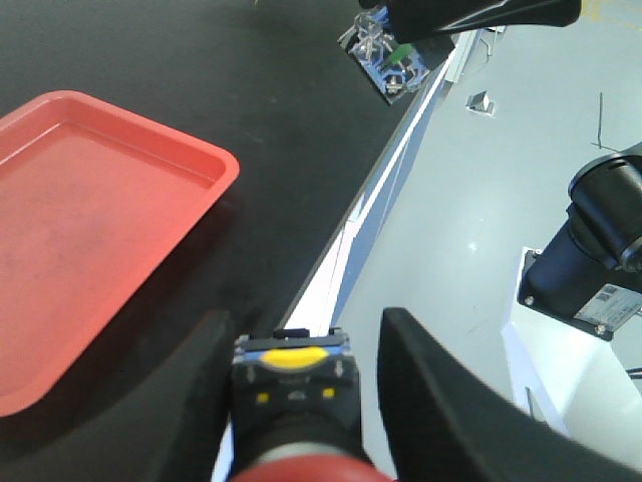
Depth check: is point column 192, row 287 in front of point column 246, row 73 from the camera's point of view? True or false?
true

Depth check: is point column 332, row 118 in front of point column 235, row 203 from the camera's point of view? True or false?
false

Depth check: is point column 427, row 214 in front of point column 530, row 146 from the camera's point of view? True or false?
true

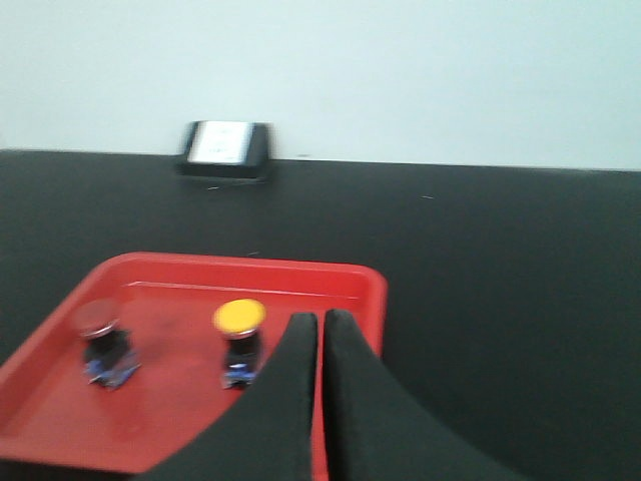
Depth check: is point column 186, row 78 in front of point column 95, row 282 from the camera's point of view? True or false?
false

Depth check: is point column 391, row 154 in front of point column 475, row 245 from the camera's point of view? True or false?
false

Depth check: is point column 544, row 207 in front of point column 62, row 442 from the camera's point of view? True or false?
false

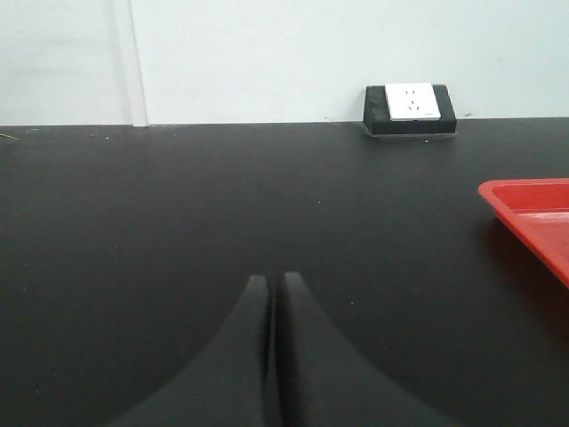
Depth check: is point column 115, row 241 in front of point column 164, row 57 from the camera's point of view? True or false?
true

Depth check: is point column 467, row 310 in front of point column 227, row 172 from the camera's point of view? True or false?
true

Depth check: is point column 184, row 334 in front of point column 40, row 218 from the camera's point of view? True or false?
true

